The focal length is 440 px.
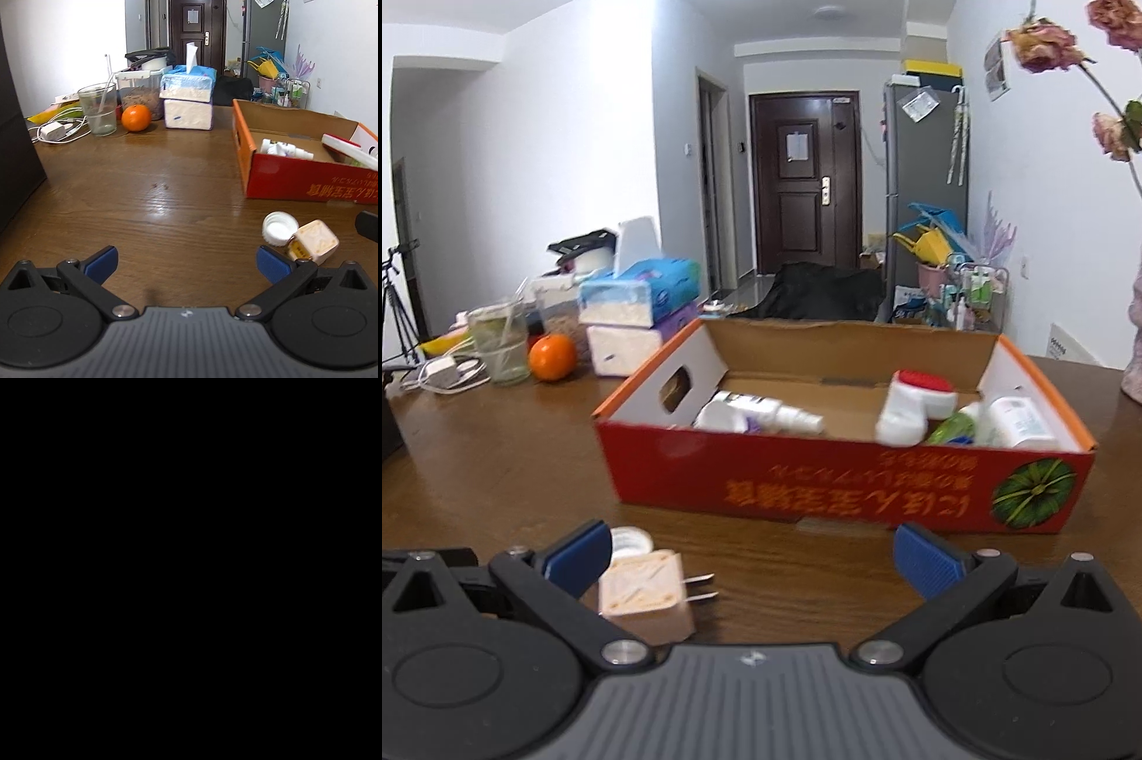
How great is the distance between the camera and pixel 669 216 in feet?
9.168

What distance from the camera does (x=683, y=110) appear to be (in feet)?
9.044

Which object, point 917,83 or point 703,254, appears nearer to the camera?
point 917,83

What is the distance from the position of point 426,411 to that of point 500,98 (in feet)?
11.111

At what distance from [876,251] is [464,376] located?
4.276m

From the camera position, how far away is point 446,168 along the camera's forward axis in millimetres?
2728

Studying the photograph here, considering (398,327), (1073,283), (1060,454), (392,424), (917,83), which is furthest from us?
(917,83)

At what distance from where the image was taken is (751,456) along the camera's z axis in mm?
253

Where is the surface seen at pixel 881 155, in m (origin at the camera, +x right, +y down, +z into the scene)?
(1.246, -2.380, 4.028)

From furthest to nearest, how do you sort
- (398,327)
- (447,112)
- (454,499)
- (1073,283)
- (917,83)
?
(447,112) → (917,83) → (398,327) → (1073,283) → (454,499)

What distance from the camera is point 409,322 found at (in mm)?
1948

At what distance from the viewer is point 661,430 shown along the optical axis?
25.7cm

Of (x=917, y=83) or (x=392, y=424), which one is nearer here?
(x=392, y=424)

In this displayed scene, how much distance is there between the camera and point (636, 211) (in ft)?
8.627

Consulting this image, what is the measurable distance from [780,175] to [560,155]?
2.518 metres

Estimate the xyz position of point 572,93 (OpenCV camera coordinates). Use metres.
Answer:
(-1.287, -2.031, 2.326)

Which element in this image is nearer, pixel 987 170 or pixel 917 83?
pixel 987 170

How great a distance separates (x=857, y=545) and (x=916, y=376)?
163 mm

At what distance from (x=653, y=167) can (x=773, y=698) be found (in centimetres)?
289.8

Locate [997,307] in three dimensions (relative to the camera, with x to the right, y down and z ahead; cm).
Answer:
(109.5, -35.9, 180.9)

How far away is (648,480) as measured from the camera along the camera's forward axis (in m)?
0.280

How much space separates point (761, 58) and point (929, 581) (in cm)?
506.2

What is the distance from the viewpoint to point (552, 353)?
0.497 meters
